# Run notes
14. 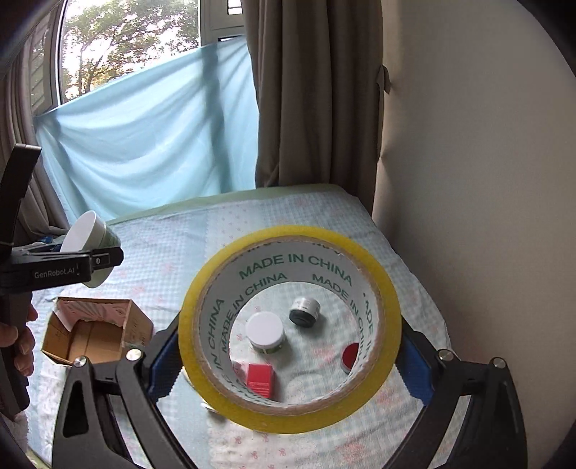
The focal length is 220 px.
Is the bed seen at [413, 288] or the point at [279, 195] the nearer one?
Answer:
The bed seen at [413, 288].
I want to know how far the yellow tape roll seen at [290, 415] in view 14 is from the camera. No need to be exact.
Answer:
Approximately 6 cm.
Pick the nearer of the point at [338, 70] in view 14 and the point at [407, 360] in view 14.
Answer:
The point at [407, 360] in view 14.
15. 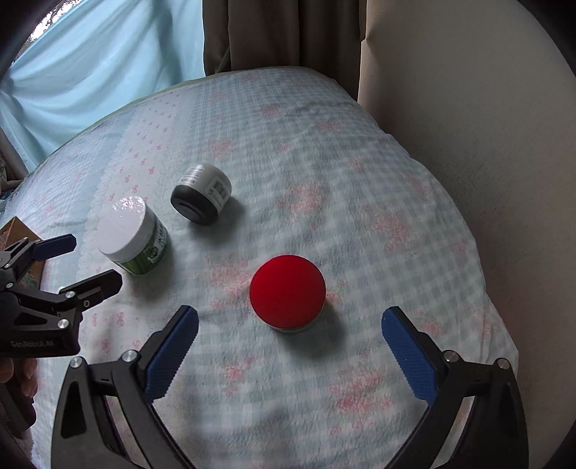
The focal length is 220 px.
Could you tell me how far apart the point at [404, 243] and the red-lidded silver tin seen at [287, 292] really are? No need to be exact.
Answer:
Approximately 13 cm.
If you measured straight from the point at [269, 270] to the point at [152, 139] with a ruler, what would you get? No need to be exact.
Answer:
Approximately 35 cm.
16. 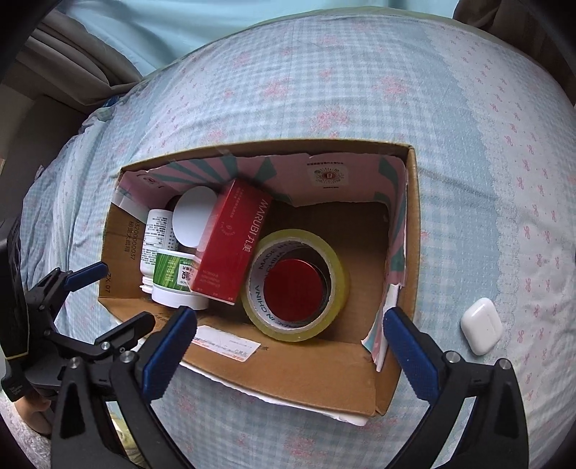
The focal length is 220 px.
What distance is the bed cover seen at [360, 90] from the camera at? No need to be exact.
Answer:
Approximately 22 cm.
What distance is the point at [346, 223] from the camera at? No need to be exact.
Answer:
Approximately 21 cm.
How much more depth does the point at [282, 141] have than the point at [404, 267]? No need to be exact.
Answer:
Approximately 3 cm.
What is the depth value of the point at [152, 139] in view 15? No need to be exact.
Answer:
Approximately 31 cm.
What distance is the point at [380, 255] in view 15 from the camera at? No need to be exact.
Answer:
Approximately 19 cm.
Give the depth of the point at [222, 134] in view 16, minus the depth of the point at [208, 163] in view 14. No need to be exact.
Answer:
-64 cm.
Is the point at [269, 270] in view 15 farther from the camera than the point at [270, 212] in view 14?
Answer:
Nope.
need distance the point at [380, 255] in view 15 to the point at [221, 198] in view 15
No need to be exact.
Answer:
Approximately 16 cm.
